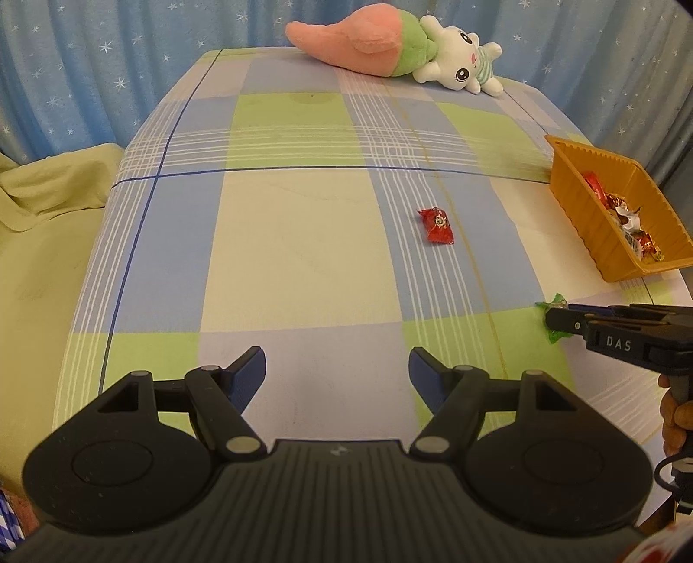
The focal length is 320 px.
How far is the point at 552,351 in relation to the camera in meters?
0.230

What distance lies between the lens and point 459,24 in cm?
58.5

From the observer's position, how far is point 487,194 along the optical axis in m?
0.330

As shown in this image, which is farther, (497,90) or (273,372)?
(497,90)

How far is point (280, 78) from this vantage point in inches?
17.34

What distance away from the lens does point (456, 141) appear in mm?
382

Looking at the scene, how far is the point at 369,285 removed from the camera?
251mm

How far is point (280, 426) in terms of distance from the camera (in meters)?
0.186

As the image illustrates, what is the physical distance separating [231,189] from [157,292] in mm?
125

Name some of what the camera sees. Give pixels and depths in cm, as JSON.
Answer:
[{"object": "red foil-wrapped candy", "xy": [436, 225], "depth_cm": 27.3}]

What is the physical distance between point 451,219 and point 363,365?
0.172m

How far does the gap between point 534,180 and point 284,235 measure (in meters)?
0.335

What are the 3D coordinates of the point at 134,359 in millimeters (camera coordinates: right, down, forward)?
(-148, 61, 195)

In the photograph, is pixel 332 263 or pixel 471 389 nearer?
pixel 471 389

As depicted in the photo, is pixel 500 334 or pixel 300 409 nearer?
pixel 300 409

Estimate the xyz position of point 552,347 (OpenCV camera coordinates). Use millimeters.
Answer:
(186, 64, 232)

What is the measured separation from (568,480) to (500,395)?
0.146ft

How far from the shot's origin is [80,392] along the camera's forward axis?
172 mm
